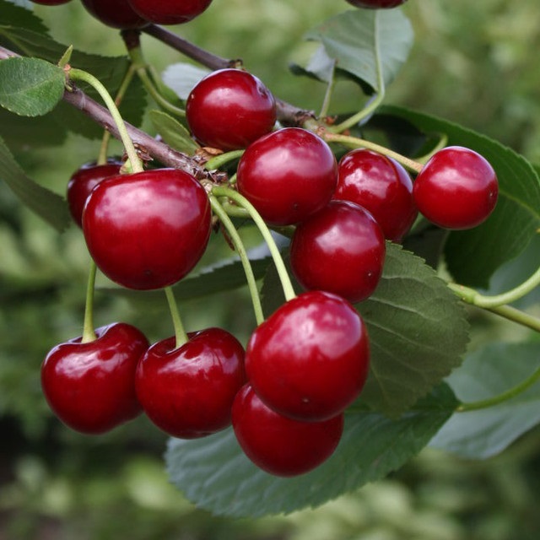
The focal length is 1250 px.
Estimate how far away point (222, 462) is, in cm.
29.6
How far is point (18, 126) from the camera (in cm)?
28.4
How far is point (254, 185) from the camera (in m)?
0.20
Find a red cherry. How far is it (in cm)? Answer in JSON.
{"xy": [310, 357], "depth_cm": 18.5}
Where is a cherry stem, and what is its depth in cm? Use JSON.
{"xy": [241, 256], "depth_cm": 20.1}
